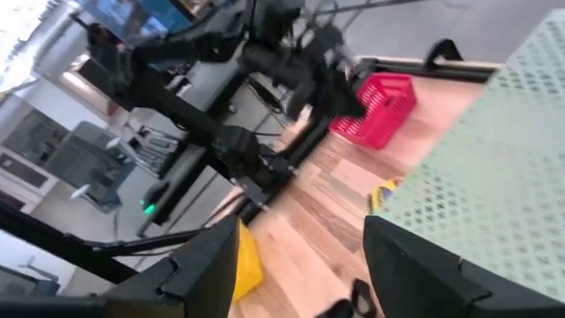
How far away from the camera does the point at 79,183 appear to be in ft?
11.151

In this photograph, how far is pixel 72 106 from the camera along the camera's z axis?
15.306 ft

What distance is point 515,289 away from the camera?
0.062 metres

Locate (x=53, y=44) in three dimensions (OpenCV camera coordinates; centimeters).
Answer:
(-305.5, -152.8, 446.7)

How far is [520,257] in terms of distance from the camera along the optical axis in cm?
26.7

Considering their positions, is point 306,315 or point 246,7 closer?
point 246,7

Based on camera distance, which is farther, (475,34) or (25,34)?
(25,34)

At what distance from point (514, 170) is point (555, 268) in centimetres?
9.6

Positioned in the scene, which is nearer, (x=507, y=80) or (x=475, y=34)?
(x=507, y=80)

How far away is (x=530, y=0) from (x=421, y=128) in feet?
6.288

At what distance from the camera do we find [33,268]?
11.246ft

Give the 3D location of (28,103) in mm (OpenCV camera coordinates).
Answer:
(-3394, -744, 4431)

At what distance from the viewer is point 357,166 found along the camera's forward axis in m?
0.670

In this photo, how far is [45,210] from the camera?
15.180 ft

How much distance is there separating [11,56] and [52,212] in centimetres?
209.4

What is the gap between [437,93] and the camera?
0.649 meters

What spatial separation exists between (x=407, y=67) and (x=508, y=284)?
737mm

